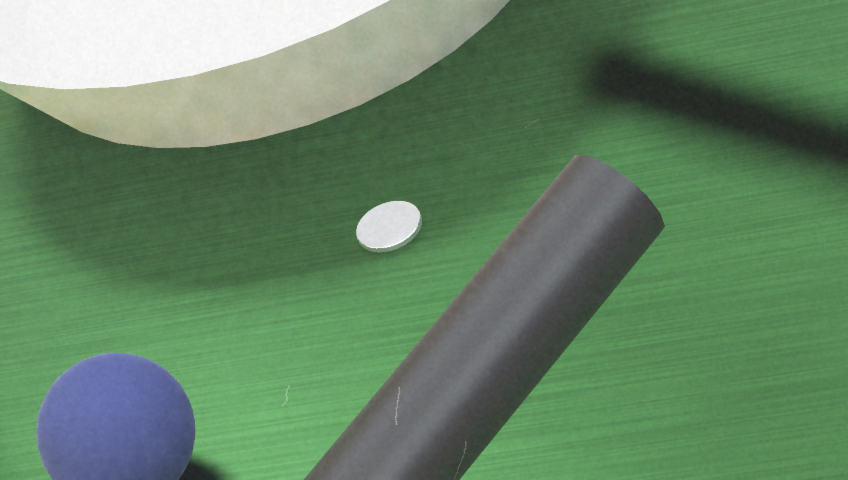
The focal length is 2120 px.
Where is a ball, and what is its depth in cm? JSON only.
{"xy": [116, 422], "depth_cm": 51.7}
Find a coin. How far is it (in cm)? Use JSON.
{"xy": [389, 226], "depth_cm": 59.1}
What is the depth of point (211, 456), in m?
0.55
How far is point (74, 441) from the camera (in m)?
0.52
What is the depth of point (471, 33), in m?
0.65
